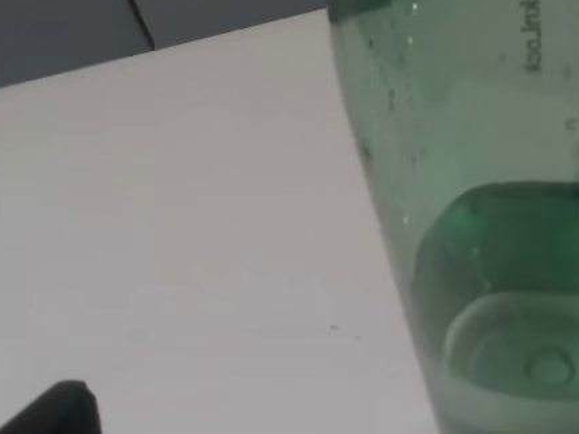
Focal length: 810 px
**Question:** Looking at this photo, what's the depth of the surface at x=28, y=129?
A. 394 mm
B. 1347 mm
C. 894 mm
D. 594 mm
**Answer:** A. 394 mm

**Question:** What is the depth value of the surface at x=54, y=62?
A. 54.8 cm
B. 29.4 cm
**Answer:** A. 54.8 cm

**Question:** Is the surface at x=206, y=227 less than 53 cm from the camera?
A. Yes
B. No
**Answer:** A. Yes

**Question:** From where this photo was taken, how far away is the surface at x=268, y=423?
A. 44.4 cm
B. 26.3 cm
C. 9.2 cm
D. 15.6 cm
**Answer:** B. 26.3 cm

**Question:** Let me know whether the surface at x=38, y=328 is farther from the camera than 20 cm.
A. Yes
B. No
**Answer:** A. Yes

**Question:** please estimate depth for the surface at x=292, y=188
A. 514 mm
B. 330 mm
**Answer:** B. 330 mm

